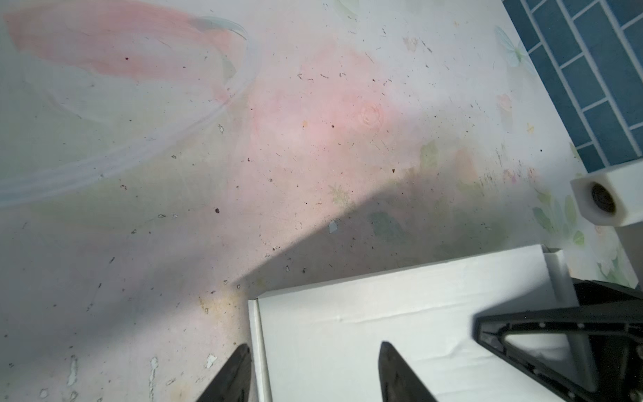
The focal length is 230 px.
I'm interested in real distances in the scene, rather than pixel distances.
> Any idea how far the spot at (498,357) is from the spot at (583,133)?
60.1 cm
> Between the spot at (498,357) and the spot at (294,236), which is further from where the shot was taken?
the spot at (294,236)
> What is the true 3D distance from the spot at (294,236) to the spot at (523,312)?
17.1 cm
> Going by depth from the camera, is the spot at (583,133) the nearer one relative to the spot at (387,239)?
no
